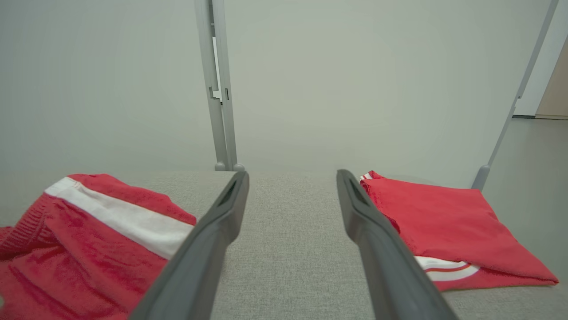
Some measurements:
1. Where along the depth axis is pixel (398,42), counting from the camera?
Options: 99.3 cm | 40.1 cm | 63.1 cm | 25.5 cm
63.1 cm
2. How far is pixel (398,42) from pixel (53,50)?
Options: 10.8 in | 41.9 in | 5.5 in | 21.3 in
41.9 in
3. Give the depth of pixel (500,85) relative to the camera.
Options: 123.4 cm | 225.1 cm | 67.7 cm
67.7 cm
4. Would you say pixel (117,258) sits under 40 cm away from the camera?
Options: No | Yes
Yes
